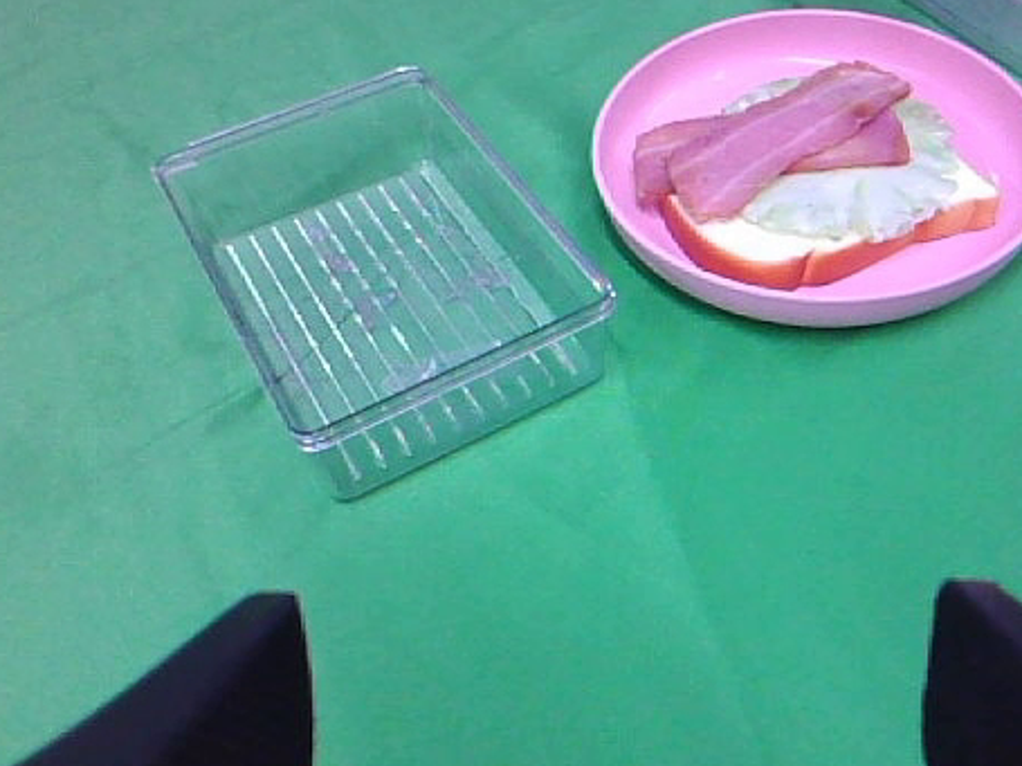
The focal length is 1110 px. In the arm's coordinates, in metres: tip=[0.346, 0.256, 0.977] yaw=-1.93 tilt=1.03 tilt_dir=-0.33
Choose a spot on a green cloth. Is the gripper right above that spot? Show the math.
Green cloth: at (621, 641)
Where the gripper would land: below the image
Error right in the image: about -0.006 m
Error up in the image: about 0.118 m
Image right, in the arm's axes = (cos(yaw), sin(yaw)) = (cos(-1.93), sin(-1.93)) = (-0.352, -0.936)
Image up, in the arm's axes = (-sin(yaw), cos(yaw)) = (0.936, -0.352)
Move = error right * image right + error up * image up = -0.006 * (-0.352, -0.936) + 0.118 * (0.936, -0.352) = (0.113, -0.036) m
New position = tip + move = (0.346, 0.256) + (0.113, -0.036) = (0.459, 0.220) m
Length of the move = sqrt(0.113^2 + (-0.036)^2) = 0.119 m
Lined up (within 0.02 m)? 0.119 >= 0.02, so no
